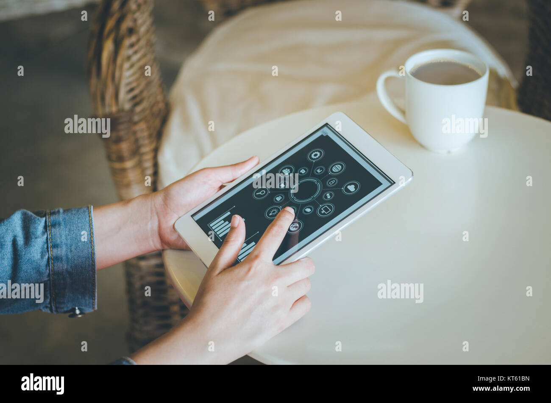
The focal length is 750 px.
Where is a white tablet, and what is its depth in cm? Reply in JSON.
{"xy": [302, 185], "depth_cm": 72.3}
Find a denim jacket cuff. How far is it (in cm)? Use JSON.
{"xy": [72, 259], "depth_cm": 75.4}
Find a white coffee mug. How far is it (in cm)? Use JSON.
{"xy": [440, 101], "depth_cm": 73.6}
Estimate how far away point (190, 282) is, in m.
0.710
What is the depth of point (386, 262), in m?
0.706
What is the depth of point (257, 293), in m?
0.652
